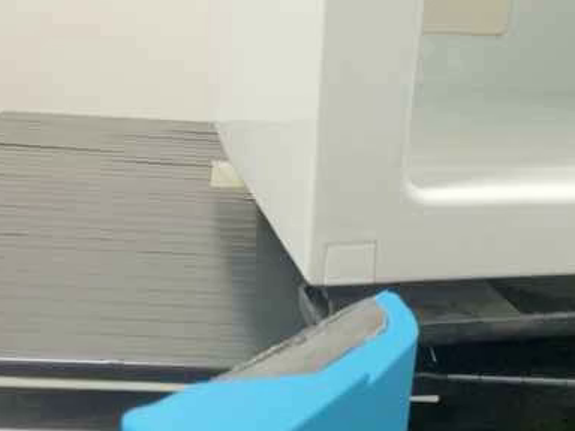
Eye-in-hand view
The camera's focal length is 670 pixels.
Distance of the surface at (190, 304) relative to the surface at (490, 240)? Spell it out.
Eighteen centimetres.
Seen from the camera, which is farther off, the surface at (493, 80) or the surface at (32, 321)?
The surface at (493, 80).
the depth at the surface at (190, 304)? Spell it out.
Forty-one centimetres.
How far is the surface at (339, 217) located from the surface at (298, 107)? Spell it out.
Six centimetres.
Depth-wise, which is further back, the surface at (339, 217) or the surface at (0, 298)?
The surface at (0, 298).
